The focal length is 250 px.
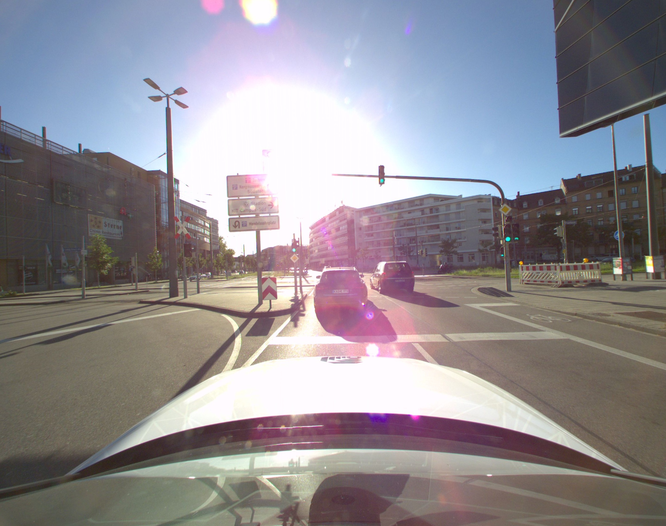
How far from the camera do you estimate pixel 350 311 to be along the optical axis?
26.1ft

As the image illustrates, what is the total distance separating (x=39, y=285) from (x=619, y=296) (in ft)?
205

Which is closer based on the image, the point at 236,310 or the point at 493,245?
the point at 236,310

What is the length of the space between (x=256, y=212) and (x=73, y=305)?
46.7 feet

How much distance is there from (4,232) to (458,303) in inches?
2190

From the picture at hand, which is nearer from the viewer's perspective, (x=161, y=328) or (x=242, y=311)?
(x=161, y=328)

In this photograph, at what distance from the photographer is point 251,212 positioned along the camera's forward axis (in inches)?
378

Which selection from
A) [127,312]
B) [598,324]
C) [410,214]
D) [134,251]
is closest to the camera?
[598,324]

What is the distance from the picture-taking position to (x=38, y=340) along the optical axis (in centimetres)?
608

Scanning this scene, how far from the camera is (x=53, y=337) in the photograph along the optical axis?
6.51 metres

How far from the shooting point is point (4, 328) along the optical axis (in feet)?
26.9

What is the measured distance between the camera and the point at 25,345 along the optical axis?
5.78 meters

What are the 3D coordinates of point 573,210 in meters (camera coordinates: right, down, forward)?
(62.61, -13.39, 66.23)

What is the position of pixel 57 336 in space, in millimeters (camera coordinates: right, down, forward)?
(-7372, 1939, 6551)

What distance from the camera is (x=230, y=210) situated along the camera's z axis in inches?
380

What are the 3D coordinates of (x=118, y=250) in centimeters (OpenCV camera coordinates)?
(-4531, -224, 5150)

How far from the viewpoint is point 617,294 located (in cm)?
879

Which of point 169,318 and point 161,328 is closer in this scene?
point 161,328

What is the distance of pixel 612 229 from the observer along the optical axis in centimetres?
5227

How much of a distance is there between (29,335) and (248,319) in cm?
597

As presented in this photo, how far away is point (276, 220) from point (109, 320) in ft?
22.1

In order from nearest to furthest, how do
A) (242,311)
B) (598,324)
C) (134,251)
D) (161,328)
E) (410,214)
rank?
(598,324)
(161,328)
(242,311)
(134,251)
(410,214)

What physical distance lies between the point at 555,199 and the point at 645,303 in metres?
82.8
